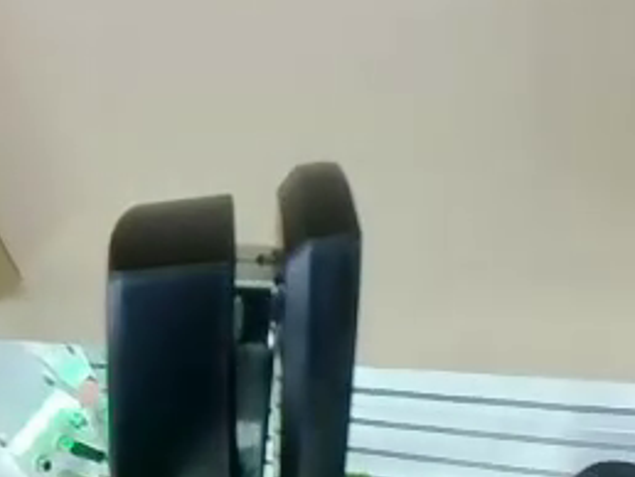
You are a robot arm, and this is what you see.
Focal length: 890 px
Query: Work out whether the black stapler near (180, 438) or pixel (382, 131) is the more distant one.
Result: Pixel (382, 131).
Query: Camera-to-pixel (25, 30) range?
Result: 39.0 cm.
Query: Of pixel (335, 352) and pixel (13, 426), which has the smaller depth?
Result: Pixel (335, 352).
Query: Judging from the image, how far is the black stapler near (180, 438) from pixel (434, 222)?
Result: 22.3 cm.
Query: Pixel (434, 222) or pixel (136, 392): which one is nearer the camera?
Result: Pixel (136, 392).
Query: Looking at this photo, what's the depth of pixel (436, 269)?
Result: 35.1 cm.
